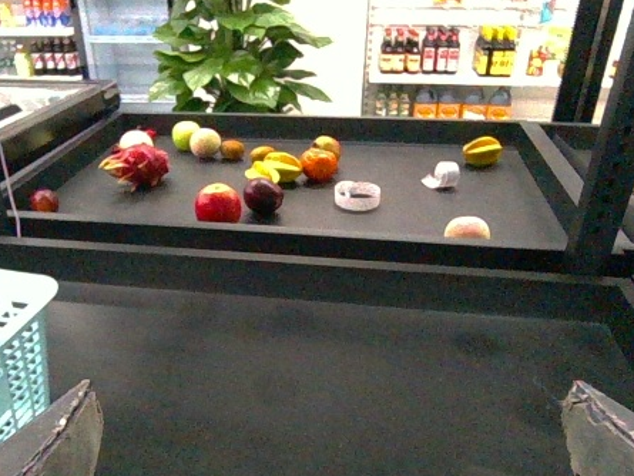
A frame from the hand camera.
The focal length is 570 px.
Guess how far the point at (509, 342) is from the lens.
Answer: 32.6 inches.
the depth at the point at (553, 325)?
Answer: 34.1 inches.
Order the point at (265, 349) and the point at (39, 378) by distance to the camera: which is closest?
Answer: The point at (39, 378).
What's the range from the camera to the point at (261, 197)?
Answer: 45.7 inches.
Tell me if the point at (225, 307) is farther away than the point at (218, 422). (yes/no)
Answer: Yes.
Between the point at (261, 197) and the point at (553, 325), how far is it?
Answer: 23.3 inches.
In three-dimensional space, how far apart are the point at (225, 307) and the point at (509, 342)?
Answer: 16.7 inches.
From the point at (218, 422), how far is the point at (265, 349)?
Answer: 5.9 inches.
